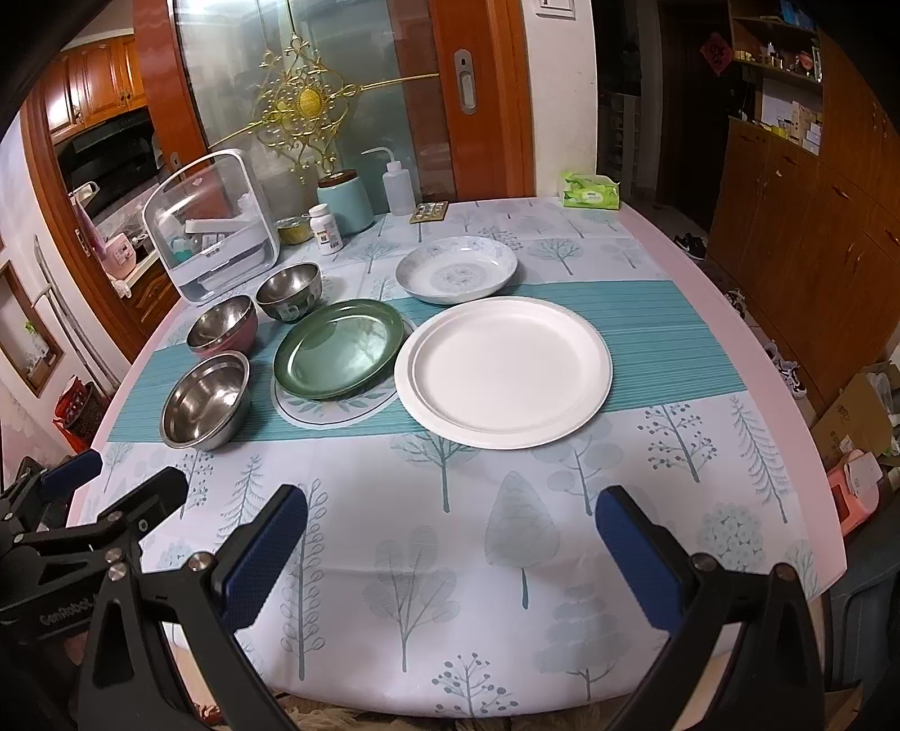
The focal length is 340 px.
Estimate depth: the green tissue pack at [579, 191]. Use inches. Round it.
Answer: ~25 in.
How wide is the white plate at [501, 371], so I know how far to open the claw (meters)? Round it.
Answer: ~0.22 m.
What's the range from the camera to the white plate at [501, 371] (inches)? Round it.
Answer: ~14 in.
